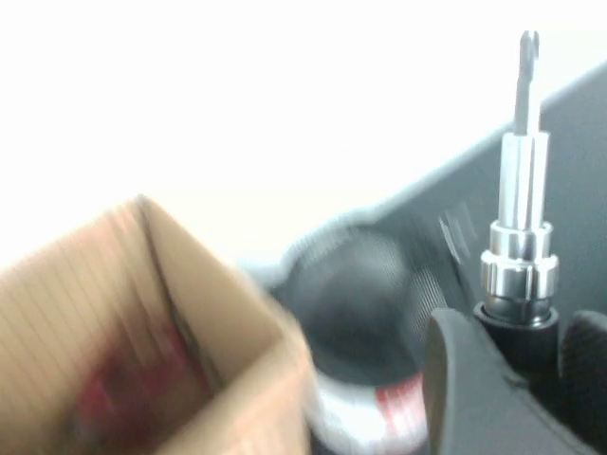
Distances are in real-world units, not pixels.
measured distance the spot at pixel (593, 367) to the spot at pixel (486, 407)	3.4 cm
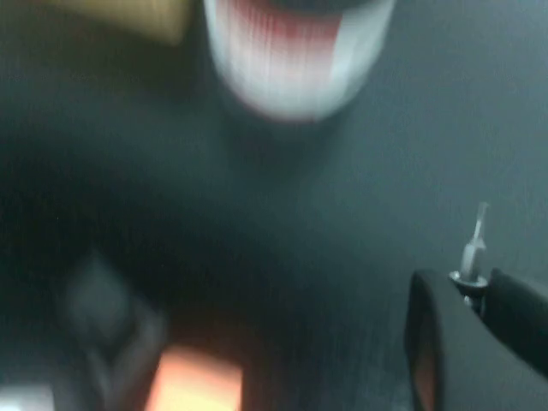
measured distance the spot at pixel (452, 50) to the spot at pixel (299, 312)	20.4 cm
